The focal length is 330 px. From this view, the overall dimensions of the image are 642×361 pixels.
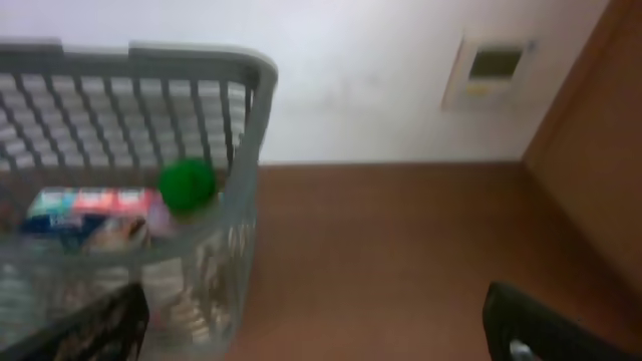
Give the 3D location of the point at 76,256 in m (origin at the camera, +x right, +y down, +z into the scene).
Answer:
(-0.135, 0.043, 0.180)

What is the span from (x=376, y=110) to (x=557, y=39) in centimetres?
31.6

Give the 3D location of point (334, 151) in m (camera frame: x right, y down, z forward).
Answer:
(0.034, -0.056, 0.669)

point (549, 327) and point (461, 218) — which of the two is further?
point (461, 218)

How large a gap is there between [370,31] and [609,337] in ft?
1.798

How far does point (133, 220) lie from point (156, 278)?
28.9 cm

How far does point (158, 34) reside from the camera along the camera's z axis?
49.2 centimetres

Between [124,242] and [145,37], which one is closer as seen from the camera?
[124,242]

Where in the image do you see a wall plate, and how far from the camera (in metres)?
[493,69], 0.561 metres

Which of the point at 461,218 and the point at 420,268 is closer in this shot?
the point at 420,268

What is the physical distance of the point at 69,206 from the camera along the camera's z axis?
1.478 ft

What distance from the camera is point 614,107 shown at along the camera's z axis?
0.518 meters

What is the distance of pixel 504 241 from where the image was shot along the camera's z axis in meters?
0.549

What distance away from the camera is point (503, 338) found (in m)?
0.084

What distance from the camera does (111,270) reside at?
0.176 meters

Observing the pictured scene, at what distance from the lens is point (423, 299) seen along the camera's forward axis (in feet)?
1.524

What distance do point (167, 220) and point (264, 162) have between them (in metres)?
0.263

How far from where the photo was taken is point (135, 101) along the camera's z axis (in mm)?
417
